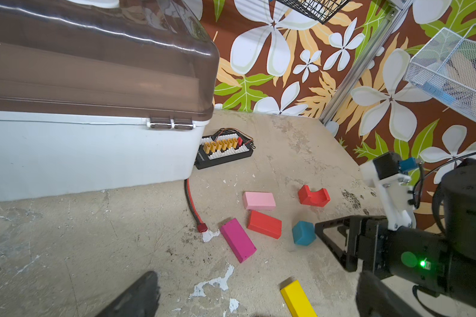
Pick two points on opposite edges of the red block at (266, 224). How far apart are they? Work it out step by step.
True size ≈ 6.1 cm
Endpoints: (249, 219), (281, 230)
Size in the image = √((281 − 249)² + (230 − 219)²) = 34 px
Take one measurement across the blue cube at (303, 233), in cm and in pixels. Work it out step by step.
True size ≈ 4.2 cm
Endpoints: (302, 221), (305, 245)
Size in the image = √((305 − 302)² + (245 − 221)²) = 24 px
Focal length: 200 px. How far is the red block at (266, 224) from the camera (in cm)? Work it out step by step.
Depth = focal length × true size ÷ size in the image = 200 × 6.1 ÷ 34 = 35.9 cm
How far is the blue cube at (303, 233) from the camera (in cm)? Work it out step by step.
Depth = focal length × true size ÷ size in the image = 200 × 4.2 ÷ 24 = 35.0 cm
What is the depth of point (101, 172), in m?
0.27
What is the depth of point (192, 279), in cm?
27.0
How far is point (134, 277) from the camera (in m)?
0.25
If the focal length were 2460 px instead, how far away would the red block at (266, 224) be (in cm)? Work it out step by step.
Depth = focal length × true size ÷ size in the image = 2460 × 6.1 ÷ 34 = 441.4 cm
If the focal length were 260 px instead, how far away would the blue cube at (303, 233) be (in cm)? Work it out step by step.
Depth = focal length × true size ÷ size in the image = 260 × 4.2 ÷ 24 = 45.5 cm
